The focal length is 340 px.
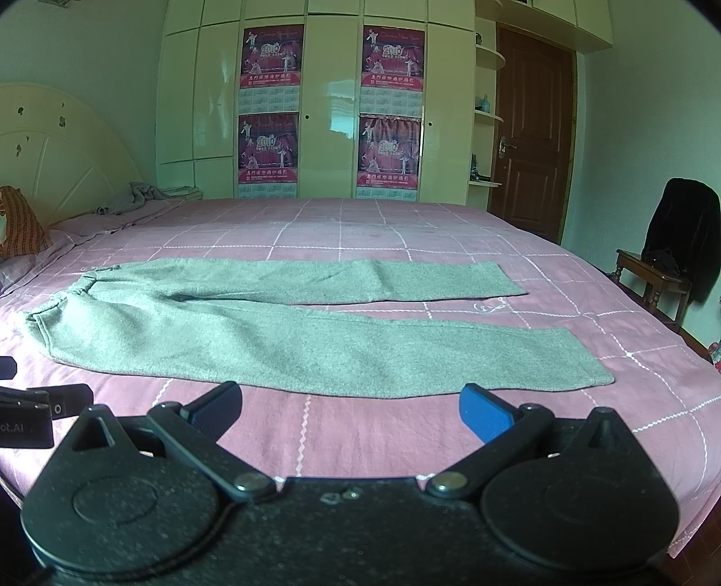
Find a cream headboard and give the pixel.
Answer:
(59, 153)

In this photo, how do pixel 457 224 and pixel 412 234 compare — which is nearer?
pixel 412 234

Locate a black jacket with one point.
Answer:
(680, 235)

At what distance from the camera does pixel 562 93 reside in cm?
204.4

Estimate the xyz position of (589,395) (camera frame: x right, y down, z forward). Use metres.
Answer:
(0.261, 0.096, 0.304)

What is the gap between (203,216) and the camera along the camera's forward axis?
1095mm

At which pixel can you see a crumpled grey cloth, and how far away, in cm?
(134, 193), 124.4 cm

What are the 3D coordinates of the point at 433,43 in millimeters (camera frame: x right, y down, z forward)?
(476, -1676, 1582)

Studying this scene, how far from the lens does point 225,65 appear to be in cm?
158.4

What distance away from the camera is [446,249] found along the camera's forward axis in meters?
0.784

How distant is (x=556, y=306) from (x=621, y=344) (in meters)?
0.148

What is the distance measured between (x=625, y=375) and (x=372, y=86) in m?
2.034

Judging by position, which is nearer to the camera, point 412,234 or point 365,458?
point 365,458

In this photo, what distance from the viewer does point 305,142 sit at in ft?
6.149

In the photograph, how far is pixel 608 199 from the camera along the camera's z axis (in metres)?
2.016

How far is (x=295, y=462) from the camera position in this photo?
0.242m

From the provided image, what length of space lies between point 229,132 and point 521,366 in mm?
2118

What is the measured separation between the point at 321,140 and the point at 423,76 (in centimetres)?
78.0

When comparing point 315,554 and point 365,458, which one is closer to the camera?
point 315,554

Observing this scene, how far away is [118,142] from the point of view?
1307 millimetres
